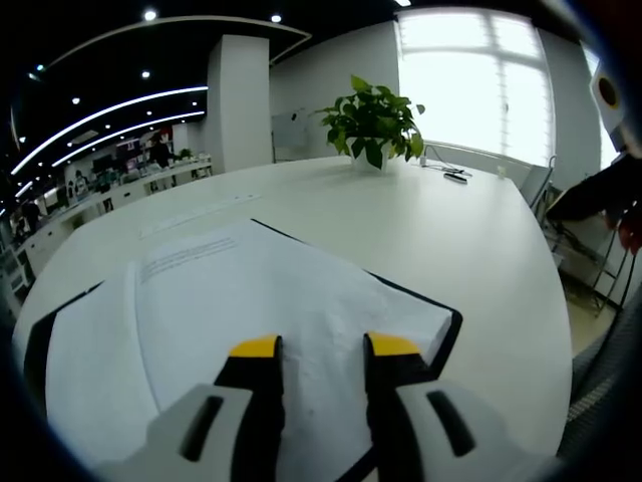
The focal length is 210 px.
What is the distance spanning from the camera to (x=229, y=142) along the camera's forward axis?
2300 mm

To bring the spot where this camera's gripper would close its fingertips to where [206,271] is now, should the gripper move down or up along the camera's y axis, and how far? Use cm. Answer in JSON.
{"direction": "up", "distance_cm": 2.8}

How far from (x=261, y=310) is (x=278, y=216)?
0.710 feet

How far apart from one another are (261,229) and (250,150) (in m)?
2.75

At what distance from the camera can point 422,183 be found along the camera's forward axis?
58.5cm

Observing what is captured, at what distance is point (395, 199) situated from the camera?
41.5cm

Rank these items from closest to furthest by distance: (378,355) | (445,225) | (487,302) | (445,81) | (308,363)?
1. (378,355)
2. (308,363)
3. (487,302)
4. (445,225)
5. (445,81)

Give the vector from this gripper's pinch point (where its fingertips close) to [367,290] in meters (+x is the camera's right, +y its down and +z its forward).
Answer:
(0.030, -0.021, 0.040)

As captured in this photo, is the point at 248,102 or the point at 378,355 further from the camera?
the point at 248,102

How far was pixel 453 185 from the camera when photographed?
1.948 ft

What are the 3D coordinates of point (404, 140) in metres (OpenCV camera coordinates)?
(0.300, -0.371, 0.675)

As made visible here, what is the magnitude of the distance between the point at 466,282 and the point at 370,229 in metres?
0.15

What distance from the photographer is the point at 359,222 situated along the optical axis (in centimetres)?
30.7

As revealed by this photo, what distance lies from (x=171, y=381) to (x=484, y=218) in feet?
1.62

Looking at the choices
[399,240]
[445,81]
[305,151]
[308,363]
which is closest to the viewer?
[308,363]

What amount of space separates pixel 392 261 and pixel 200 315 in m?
0.19

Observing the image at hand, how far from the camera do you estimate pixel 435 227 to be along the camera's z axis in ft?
0.95

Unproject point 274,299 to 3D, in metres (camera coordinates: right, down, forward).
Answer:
(-0.037, 0.045, 0.153)

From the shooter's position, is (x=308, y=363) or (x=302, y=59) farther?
(x=302, y=59)

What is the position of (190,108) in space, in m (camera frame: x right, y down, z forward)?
(-4.065, -4.023, 4.542)

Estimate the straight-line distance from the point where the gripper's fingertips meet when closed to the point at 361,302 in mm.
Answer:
40

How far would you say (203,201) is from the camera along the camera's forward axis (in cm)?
46.6

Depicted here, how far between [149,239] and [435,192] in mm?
650

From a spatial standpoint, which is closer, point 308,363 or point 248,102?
point 308,363

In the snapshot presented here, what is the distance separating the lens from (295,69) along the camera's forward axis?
2.73m

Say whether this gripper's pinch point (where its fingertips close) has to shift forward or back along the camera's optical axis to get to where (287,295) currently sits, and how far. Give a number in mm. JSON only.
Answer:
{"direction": "forward", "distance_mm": 42}

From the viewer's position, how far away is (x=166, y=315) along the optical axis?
128 millimetres
